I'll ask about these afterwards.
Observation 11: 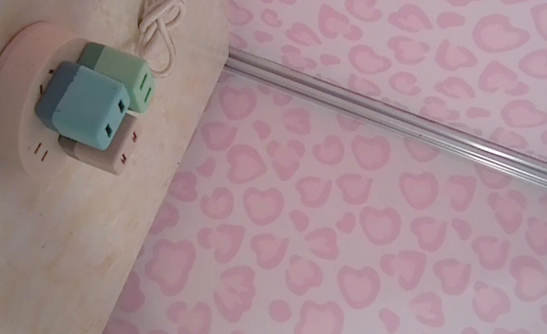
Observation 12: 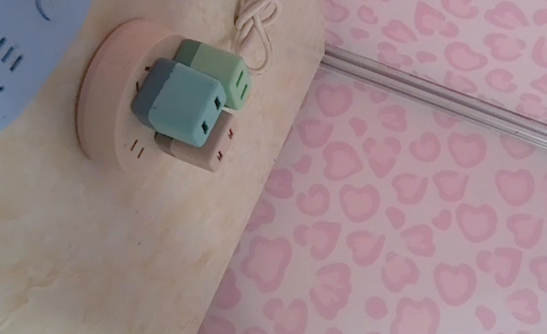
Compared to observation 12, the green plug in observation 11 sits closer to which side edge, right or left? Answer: left
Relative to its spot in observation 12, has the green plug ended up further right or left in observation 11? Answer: left
